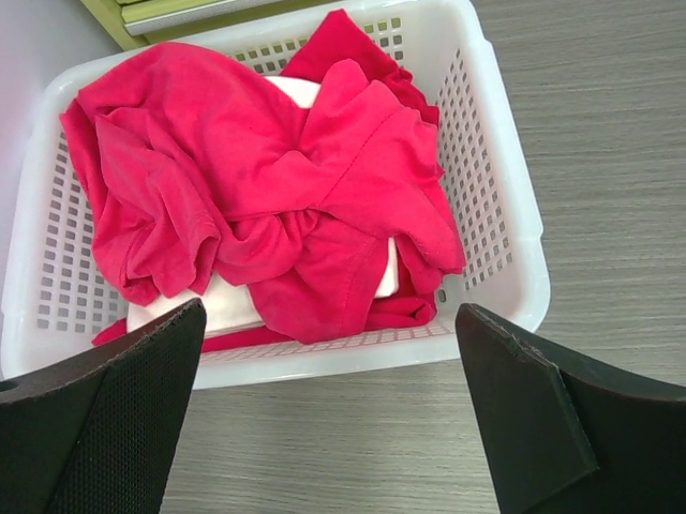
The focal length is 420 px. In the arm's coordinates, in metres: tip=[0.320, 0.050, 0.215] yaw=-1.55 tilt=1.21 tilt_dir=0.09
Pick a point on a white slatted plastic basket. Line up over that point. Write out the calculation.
White slatted plastic basket: at (58, 302)
Where the gripper would land: (365, 344)
Offset right in the image ≈ -0.232 m
Offset up in the image ≈ 0.040 m
Image right, in the arm's axes = (cos(yaw), sin(yaw)) = (cos(-1.55), sin(-1.55)) = (0.021, -1.000)
Image up, in the arm's axes = (-sin(yaw), cos(yaw)) = (1.000, 0.021)
Move = offset right * image right + offset up * image up = -0.232 * (0.021, -1.000) + 0.040 * (1.000, 0.021) = (0.035, 0.233) m
Goal = tip + move = (0.320, 0.050) + (0.035, 0.233) = (0.355, 0.283) m
Distance to move = sqrt(0.035^2 + 0.233^2) = 0.236 m
Lined up already (within 0.02 m)? 0.236 >= 0.02, so no
